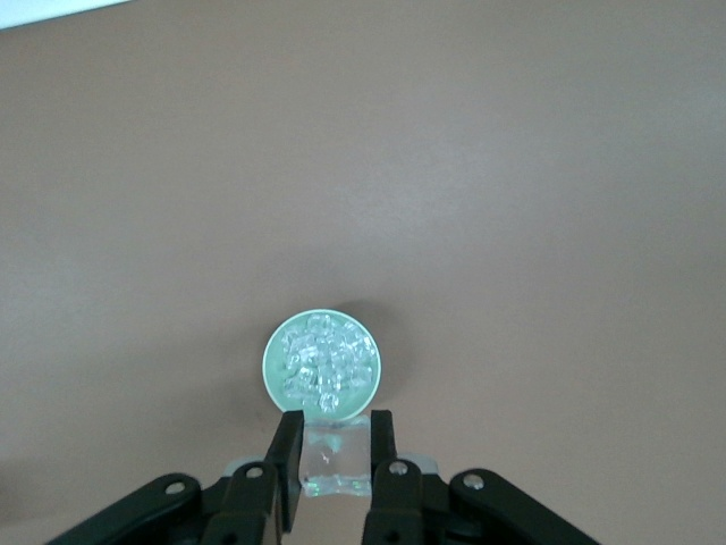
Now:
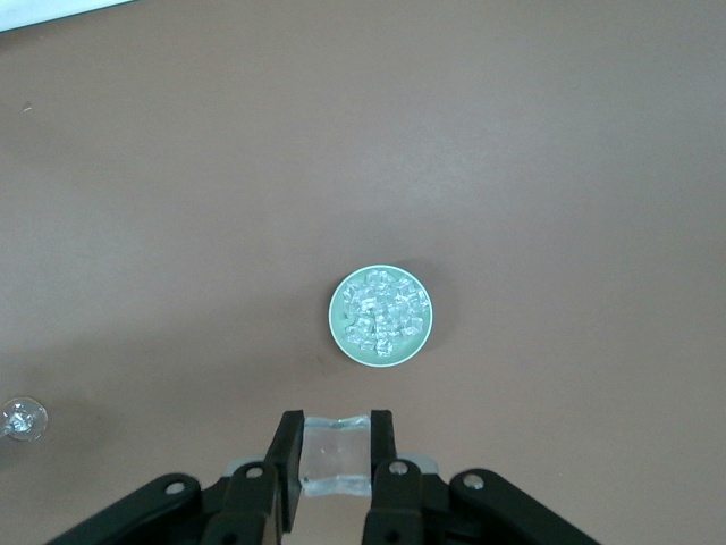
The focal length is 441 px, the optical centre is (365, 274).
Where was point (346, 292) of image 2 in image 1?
[285, 339]
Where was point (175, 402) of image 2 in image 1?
[92, 469]
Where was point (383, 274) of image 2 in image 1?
[327, 318]
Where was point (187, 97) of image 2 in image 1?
[106, 124]
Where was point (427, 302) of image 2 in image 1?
[374, 350]
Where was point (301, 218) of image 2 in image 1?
[234, 256]
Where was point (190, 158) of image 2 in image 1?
[109, 191]
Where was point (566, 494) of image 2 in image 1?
out of view
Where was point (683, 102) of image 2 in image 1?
[646, 126]
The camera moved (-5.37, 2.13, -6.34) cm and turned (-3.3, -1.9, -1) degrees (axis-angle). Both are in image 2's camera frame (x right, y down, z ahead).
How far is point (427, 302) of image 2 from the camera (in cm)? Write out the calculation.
In image 1: (374, 350)
Lens distortion: small
With the camera's turn undone = (374, 350) rotated by (3.3, 1.9, 1) degrees = (387, 324)
Parallax in x = 387 - 427 = -40 px
Pixels from centre = 387 - 365 = 22 px
Depth = (focal length * move right - pixels from centre * move ahead) / parallax = (441 * (-5.37) - 22 * (-6.34)) / (-40) = (-2368.17 - (-139.48)) / (-40) = -2228.69 / (-40) = 55.7 cm
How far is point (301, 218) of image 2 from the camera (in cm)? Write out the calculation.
In image 1: (234, 256)
Lens distortion: small
With the camera's turn undone = (234, 256) rotated by (3.3, 1.9, 1) degrees = (250, 229)
Parallax in x = 250 - 301 = -51 px
Pixels from centre = 250 - 365 = -115 px
Depth = (focal length * move right - pixels from centre * move ahead) / parallax = (441 * (-5.37) - (-115) * (-6.34)) / (-51) = (-2368.17 - 729.1) / (-51) = -3097.27 / (-51) = 60.7 cm
